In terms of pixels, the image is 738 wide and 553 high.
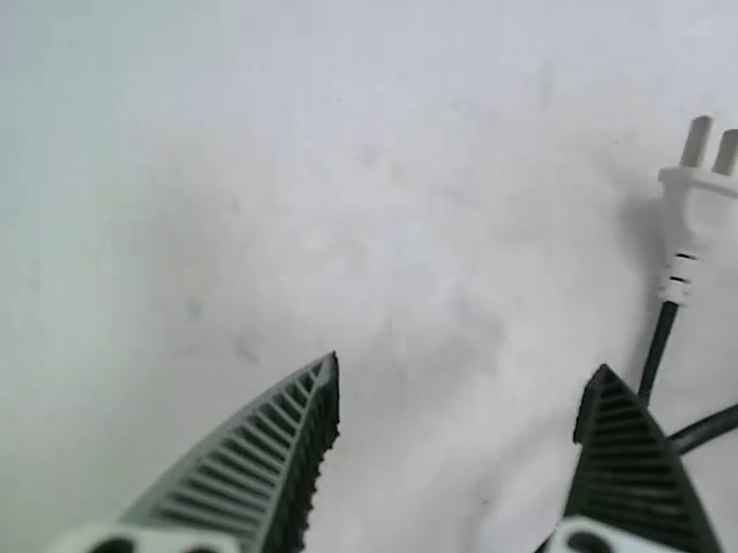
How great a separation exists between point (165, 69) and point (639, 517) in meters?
0.23

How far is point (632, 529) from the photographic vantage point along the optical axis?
79mm

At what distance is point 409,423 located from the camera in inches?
6.57

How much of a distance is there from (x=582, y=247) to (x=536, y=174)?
0.096 feet

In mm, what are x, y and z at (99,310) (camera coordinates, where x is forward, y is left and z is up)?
(206, 106, -13)

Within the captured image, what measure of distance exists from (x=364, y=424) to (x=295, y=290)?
5.3cm

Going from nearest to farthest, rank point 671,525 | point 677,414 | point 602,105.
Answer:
point 671,525 < point 677,414 < point 602,105

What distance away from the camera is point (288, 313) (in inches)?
7.33

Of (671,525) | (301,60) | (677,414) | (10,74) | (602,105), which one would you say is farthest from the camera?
(10,74)

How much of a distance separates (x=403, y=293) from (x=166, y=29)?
164 millimetres

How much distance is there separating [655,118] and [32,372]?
0.808 ft

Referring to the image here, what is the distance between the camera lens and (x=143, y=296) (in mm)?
203

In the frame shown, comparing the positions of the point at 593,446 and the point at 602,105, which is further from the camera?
the point at 602,105

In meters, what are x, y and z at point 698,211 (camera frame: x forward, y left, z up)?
(0.161, -0.101, 0.020)

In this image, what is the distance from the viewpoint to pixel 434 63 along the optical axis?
197 mm

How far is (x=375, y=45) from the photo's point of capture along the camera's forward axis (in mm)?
206

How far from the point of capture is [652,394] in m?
0.15

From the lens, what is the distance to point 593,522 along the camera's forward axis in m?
0.07

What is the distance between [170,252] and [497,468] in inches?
5.62

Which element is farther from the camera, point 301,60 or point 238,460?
point 301,60

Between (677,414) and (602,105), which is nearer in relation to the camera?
(677,414)

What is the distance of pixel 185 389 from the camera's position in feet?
0.62

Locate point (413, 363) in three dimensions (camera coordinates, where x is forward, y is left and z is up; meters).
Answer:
(0.171, -0.014, -0.028)
